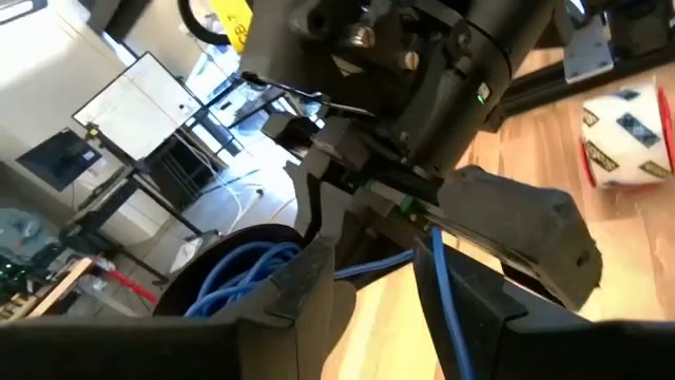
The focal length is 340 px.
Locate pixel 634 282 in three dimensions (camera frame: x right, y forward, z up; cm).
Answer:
(22.6, 26.0, -6.8)

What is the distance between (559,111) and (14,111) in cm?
455.8

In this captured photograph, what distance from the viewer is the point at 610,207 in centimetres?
31.1

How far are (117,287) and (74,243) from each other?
1.653ft

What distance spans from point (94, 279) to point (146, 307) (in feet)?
1.533

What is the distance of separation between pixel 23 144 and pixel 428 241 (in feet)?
15.005

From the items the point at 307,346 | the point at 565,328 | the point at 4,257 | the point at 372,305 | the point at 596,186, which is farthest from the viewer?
the point at 4,257

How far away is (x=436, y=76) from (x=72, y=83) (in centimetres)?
451.9

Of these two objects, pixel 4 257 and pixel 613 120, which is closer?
pixel 613 120

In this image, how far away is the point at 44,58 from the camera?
3361mm

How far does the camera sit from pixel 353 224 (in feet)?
0.468

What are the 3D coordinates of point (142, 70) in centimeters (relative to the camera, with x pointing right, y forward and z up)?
(-208.0, 356.1, 129.7)

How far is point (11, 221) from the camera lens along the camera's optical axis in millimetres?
2961

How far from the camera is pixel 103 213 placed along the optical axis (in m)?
2.839

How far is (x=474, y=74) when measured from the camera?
13.3 centimetres

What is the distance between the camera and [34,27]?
327.2 cm

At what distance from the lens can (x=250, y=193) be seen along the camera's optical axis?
3446 mm

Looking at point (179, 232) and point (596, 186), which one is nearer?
point (596, 186)

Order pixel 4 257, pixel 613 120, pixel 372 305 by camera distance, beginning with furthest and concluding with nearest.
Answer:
pixel 4 257 → pixel 372 305 → pixel 613 120

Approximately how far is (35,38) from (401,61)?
459.7 cm

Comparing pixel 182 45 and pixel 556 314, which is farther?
pixel 182 45

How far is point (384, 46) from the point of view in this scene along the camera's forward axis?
0.116 metres

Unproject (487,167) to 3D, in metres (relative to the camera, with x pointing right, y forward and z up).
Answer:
(0.193, 0.447, 0.034)
